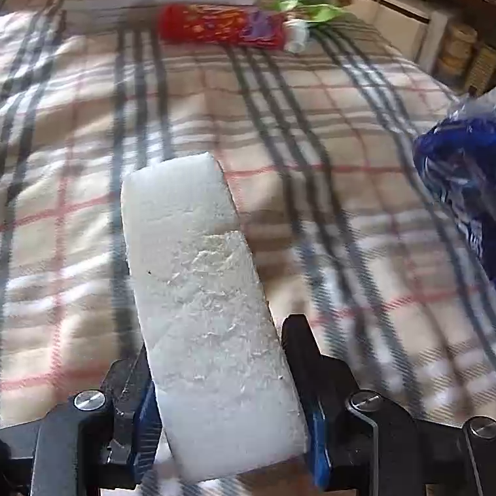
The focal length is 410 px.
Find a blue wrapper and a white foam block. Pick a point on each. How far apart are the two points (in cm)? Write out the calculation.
Blue wrapper: pixel (476, 161), depth ≈ 12.6 cm
White foam block: pixel (229, 404), depth ≈ 7.5 cm
Gap across the image ≈ 10.8 cm
Depth gap = 12.6 − 7.5 = 5.1 cm
Total distance = √(gap across the image² + depth gap²) = √(10.8² + 5.1²) = 11.9 cm
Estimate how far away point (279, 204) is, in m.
0.176
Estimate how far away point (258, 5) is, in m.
0.293
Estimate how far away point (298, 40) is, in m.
0.274
